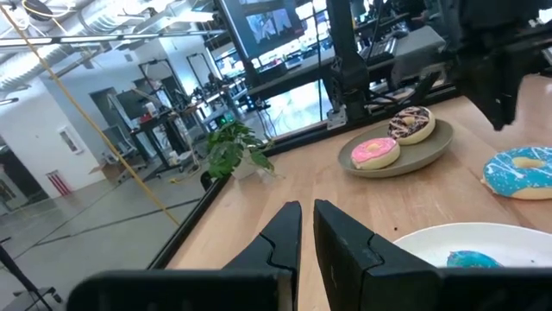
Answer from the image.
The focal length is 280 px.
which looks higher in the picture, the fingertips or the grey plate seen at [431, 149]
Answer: the grey plate seen at [431, 149]
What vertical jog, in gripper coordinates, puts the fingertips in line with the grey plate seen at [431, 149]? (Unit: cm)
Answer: down: 8.4 centimeters
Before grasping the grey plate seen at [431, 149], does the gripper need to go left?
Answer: no
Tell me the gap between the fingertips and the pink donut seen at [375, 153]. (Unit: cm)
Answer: 38.4 centimeters
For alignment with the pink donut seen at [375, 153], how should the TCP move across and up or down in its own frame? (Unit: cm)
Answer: right: 15.0 centimeters, down: 9.4 centimeters
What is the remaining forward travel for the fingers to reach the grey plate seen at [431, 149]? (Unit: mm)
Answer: 331 millimeters
